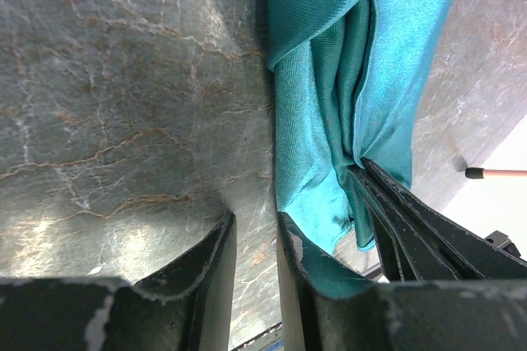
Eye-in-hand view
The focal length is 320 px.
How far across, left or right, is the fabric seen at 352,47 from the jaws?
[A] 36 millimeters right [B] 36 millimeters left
A
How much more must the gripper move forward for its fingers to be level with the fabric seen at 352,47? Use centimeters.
2.8 centimeters
